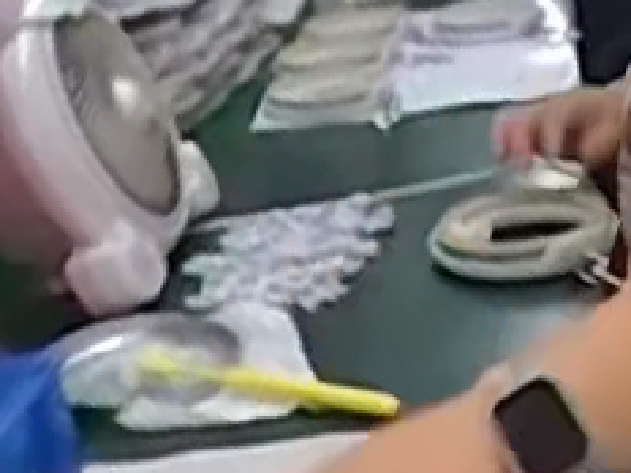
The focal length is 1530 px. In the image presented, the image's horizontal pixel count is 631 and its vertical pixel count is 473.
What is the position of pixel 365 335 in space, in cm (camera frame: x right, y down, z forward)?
(3.6, 7.0, 109.2)

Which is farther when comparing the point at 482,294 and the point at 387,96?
the point at 387,96

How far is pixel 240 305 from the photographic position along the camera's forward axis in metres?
1.03

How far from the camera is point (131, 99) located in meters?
1.10

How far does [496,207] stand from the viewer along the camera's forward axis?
1141mm

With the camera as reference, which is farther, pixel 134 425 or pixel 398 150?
pixel 398 150

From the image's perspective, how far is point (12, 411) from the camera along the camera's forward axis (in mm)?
810

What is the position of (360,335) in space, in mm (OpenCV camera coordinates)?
(32, 70, 1092)

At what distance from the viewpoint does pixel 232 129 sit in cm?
145.5

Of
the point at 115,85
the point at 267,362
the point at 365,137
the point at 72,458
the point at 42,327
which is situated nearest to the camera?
the point at 72,458

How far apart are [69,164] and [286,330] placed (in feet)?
0.62

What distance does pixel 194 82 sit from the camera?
4.984ft

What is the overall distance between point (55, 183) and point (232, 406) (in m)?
0.23

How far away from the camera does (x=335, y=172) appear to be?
4.745ft

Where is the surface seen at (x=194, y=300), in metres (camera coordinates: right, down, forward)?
(-0.083, 0.044, 1.075)

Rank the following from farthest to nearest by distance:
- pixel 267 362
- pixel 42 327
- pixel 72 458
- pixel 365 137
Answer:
pixel 365 137 → pixel 42 327 → pixel 267 362 → pixel 72 458

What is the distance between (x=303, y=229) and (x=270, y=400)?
0.908 ft

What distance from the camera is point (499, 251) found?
1.04 meters

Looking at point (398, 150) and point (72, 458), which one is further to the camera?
point (398, 150)

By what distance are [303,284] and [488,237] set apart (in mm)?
131

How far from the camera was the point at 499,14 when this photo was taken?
1737mm

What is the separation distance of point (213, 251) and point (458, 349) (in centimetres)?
19.5

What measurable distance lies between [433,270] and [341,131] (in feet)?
1.36
